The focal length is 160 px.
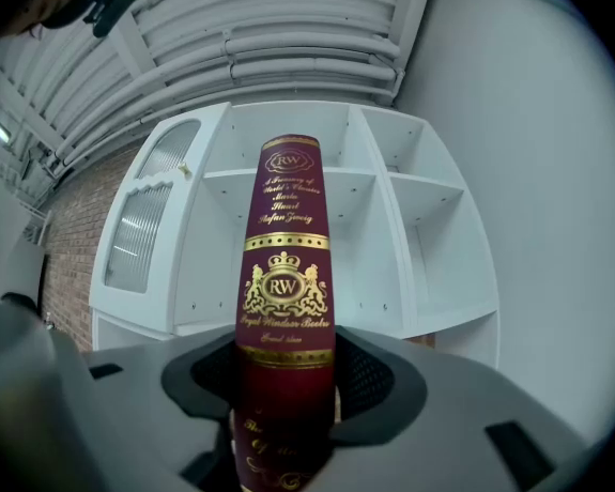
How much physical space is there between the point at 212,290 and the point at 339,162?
634 mm

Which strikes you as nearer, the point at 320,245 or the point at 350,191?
the point at 320,245

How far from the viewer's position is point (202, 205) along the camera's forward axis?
31.6 centimetres

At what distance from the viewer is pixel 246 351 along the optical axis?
73 millimetres

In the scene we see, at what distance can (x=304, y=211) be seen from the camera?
0.311 ft

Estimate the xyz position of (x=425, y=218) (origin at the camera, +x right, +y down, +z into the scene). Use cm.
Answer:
(41.7, -9.7, 50.5)

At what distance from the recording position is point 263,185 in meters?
0.100

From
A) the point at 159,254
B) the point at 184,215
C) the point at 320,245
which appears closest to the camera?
the point at 320,245

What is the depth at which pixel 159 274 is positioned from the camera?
21.5cm

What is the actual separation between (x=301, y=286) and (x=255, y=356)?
4.4cm

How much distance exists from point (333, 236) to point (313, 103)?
1.462 ft

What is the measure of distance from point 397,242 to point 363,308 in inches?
8.28

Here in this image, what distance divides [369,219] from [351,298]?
243mm

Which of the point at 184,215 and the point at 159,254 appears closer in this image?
the point at 159,254

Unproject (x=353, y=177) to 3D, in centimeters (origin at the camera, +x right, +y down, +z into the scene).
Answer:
(10.1, -15.0, 33.4)

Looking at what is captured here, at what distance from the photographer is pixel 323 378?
7.2cm

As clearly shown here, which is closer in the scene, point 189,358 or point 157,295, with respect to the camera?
point 189,358

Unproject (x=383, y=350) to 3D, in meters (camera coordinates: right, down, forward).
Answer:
(0.037, 0.049, 0.066)

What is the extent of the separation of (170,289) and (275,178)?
0.263 metres

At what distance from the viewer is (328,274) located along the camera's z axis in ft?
0.295

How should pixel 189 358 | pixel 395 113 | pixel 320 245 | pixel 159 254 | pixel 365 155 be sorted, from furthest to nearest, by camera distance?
pixel 395 113, pixel 365 155, pixel 159 254, pixel 320 245, pixel 189 358

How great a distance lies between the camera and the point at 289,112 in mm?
449

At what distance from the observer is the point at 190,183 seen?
27.6 centimetres
